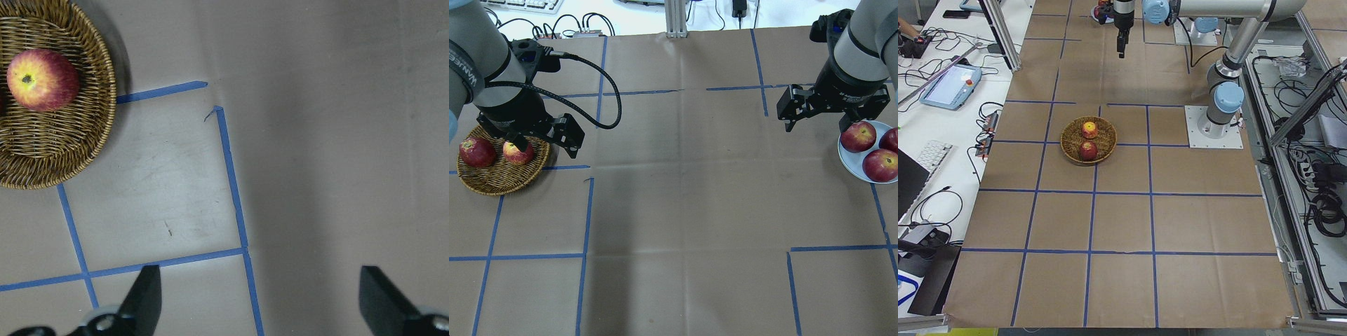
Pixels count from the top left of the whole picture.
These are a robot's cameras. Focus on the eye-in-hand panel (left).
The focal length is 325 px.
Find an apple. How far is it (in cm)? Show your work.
Position in the image: (40, 78)
Edges: (39, 49), (46, 110)
Span in pixels = √((46 − 39)² + (110 − 49)²) = 61 px
Physical span ≈ 6.6 cm
Depth = focal length × physical span / span in pixels = 325 × 6.6 / 61 = 35.2 cm
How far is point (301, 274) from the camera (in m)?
0.47
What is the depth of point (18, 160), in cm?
42.9
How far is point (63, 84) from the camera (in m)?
0.36
